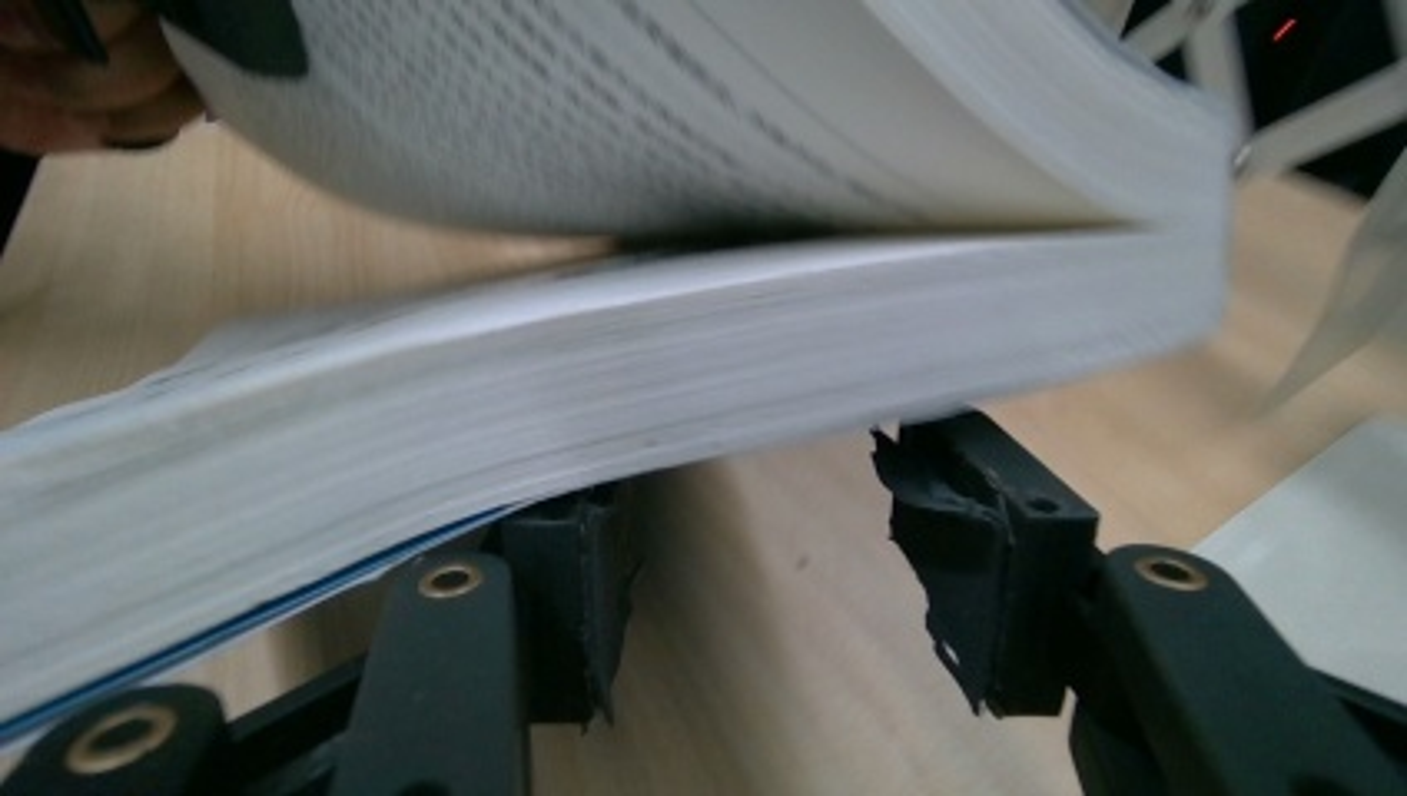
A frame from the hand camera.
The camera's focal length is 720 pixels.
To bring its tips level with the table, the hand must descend 92 mm.
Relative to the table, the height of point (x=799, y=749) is 0 mm.
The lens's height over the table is 173 mm.
